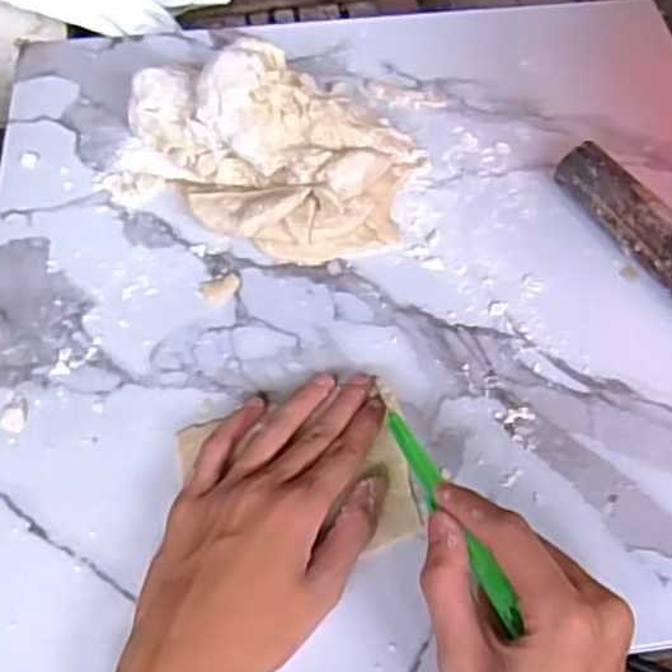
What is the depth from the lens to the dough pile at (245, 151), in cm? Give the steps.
Opposite edges: (132, 80), (405, 184)
Real size parallel to the image plane ≈ 18.1 cm
Apparent size = √((405 − 132)² + (184 − 80)²) = 292 px
Focal length ≈ 790 px
Distance from the camera = focal length × real size ÷ apparent size = 790 × 18.1 ÷ 292 = 49.0 cm
